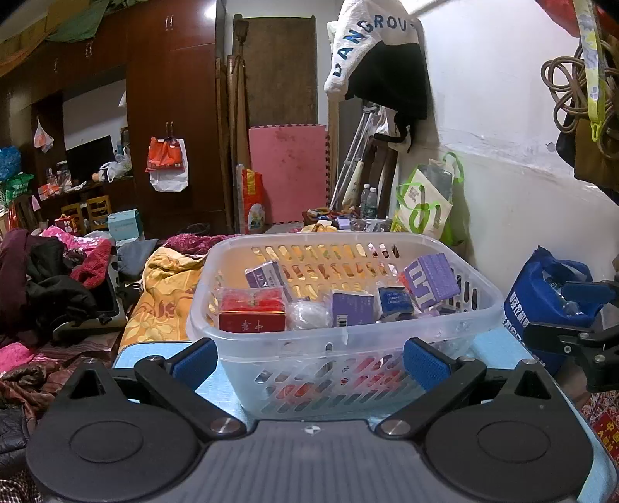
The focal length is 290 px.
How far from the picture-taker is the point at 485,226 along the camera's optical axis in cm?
89.3

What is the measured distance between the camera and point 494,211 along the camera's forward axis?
83.0cm

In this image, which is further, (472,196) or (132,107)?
(132,107)

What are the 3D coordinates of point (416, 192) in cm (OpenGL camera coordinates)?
(40.0, 30.8, -100.7)

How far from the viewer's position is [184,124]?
1.900 meters

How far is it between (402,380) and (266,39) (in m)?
2.974

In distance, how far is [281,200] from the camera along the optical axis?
2.733 meters

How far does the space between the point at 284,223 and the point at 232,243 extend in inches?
99.57

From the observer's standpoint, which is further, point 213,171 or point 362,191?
point 213,171

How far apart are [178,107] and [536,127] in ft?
7.486

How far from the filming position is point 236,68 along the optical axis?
6.777ft

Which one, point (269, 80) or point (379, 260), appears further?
point (269, 80)

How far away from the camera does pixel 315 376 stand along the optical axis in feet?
0.761

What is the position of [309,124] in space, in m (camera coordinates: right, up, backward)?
(-0.005, 1.462, -2.558)

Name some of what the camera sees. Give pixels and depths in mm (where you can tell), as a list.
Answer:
- clear plastic basket (271, 348)
- small blue box (394, 300): 263 mm
- red box (251, 319): 240 mm
- yellow quilt (166, 298): 929 mm
- blue bag (541, 294): 532 mm
- light blue table (127, 357): 318 mm

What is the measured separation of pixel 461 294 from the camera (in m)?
0.301

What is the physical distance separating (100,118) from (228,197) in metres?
1.700

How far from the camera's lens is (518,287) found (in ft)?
2.050
